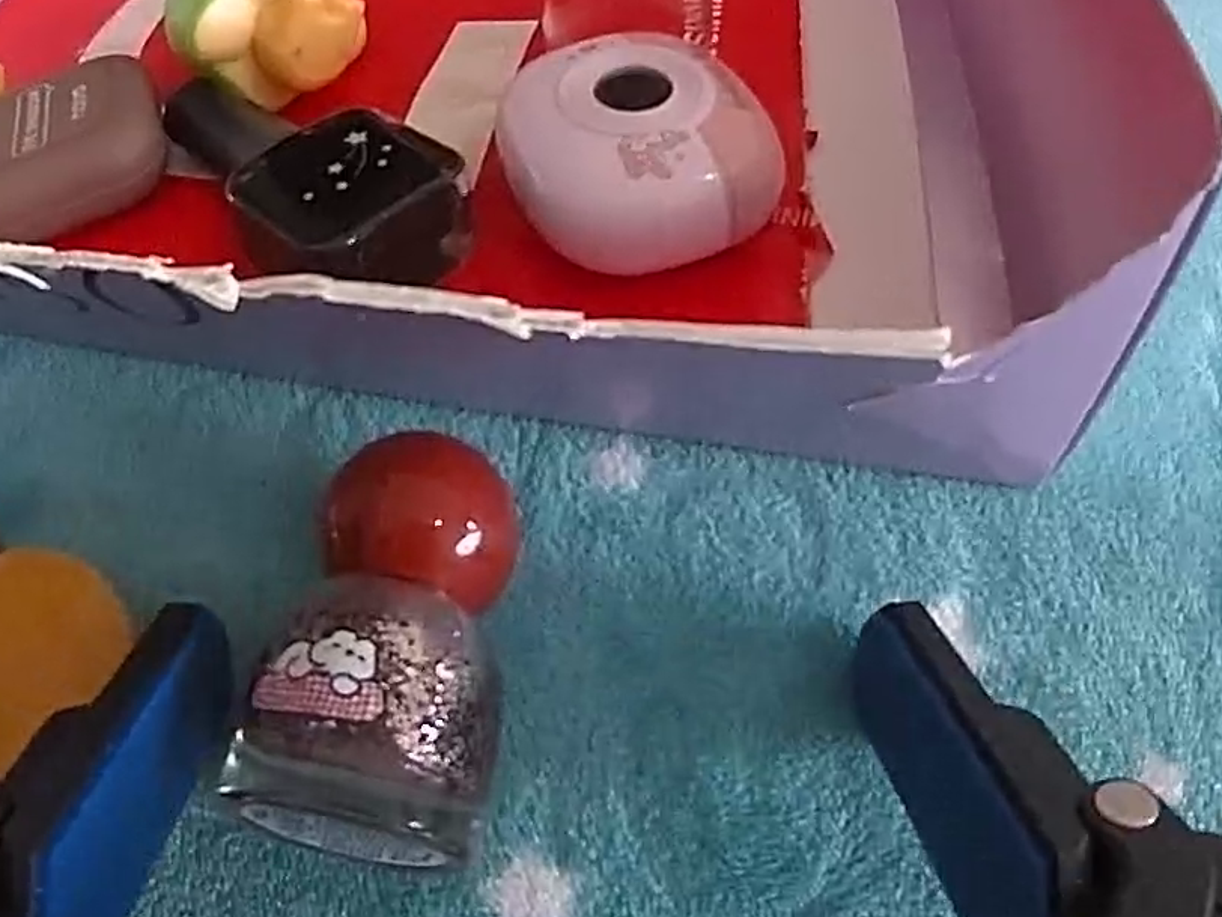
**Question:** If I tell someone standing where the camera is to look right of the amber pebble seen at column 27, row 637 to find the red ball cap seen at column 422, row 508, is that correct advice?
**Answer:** yes

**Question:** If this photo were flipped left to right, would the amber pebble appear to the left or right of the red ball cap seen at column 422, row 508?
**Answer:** right

